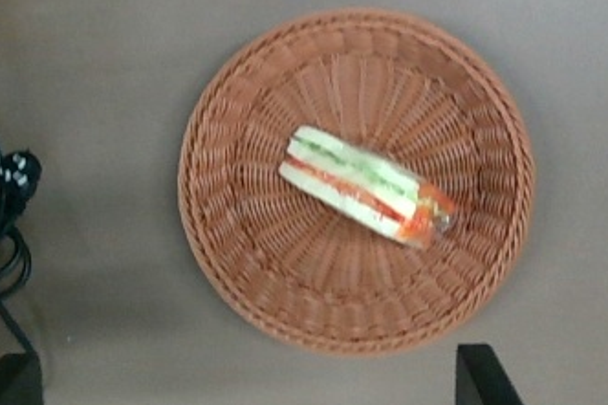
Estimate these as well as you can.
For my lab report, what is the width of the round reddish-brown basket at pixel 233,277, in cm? Approx. 29.3 centimetres
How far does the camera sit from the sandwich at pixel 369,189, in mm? Approx. 535 millimetres
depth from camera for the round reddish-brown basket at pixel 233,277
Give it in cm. Approx. 60.6 centimetres
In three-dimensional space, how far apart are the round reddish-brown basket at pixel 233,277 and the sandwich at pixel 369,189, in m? Approx. 0.157 metres
